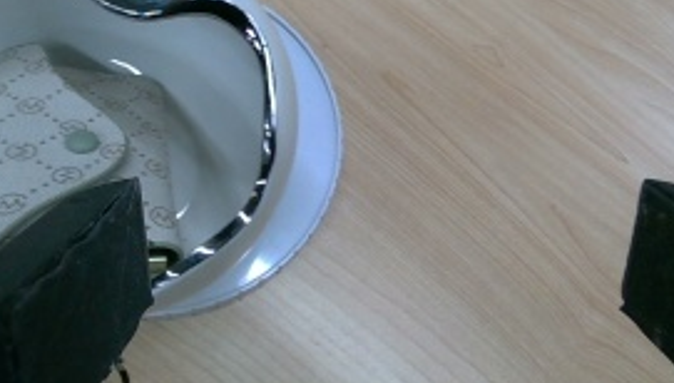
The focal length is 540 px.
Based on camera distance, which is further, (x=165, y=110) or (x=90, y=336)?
(x=165, y=110)

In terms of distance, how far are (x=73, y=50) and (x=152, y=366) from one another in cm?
13.4

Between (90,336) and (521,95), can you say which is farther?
(521,95)

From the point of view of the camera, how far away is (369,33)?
298 mm

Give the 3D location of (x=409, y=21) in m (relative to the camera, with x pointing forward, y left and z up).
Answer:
(0.307, -0.042, 0.098)

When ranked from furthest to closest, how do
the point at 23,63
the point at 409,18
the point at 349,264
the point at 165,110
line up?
the point at 409,18 → the point at 349,264 → the point at 165,110 → the point at 23,63

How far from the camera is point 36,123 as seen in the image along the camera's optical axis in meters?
0.176

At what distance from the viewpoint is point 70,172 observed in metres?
0.164

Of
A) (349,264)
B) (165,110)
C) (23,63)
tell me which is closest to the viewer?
(23,63)

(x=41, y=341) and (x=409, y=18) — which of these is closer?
(x=41, y=341)

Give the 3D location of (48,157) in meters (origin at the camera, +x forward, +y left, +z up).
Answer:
(0.167, 0.089, 0.011)

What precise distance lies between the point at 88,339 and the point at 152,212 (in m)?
0.100

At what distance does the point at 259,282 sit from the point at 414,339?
7.7 cm

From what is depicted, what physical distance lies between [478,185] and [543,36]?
11.2 centimetres

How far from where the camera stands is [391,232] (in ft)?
0.874

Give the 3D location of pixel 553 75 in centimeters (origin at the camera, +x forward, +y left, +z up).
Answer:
(31.6, -12.8, 6.9)

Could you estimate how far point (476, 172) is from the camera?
287 mm

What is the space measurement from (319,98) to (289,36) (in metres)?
0.040

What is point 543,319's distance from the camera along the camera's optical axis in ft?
0.884

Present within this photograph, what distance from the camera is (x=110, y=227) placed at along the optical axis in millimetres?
79

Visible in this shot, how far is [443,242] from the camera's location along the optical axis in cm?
27.1

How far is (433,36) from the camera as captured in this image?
12.09 inches

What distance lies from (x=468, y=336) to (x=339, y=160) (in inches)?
4.08
